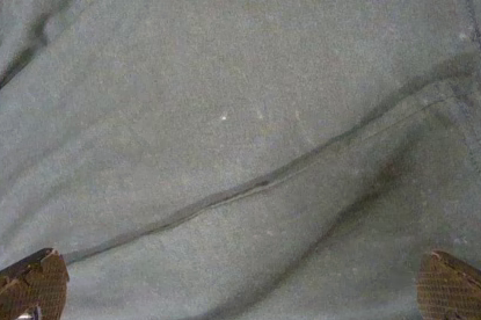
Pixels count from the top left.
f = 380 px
how far left-right is the garment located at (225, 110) relative to the hand
Use a full sentence.
Lining my fingers up with the garment takes a sideways move of 11 millimetres to the left.
Suppose you drive the end effector forward by 110 millimetres. Would you still come up short of the garment?
yes
